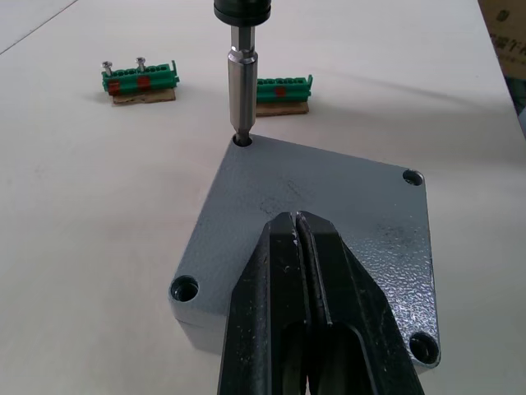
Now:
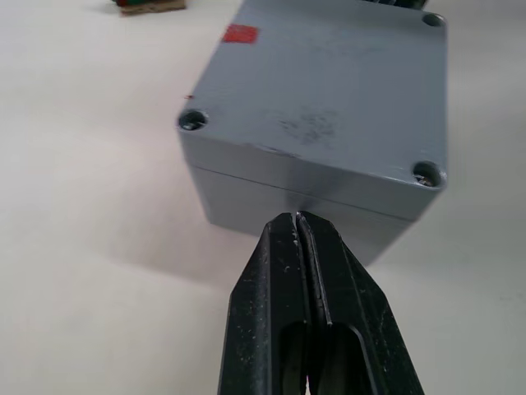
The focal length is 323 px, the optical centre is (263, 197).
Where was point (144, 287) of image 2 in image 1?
out of view
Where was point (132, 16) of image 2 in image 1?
[124, 106]
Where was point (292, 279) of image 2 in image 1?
on the gripper
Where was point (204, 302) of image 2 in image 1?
out of view
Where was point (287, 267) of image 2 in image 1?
on the gripper
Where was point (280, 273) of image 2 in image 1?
on the gripper
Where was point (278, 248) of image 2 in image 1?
on the gripper
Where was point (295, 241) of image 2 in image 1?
on the gripper
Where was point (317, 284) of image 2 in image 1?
on the gripper
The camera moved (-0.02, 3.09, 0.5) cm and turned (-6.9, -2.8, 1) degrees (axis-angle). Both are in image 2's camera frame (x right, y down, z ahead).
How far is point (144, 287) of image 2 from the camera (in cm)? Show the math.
Match in image 1: out of view, so can't triangulate
Depth by eye ≈ 11.7 cm
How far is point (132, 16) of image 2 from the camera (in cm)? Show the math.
Match in image 1: (124, 106)
Lens distortion: small
Without the rotation = (124, 106) rotated by (6.9, 2.8, -1) degrees = (135, 67)
Shift in y = 67 - 16 = 51 px
Pixels from centre = 67 - 197 = -130 px
Depth = (focal length × move down - pixels from centre × move ahead) / shift = (323 × 3.09 - (-130) × 0.5) / 51 = (998.07 - (-65)) / 51 = 1063.07 / 51 = 20.8 cm
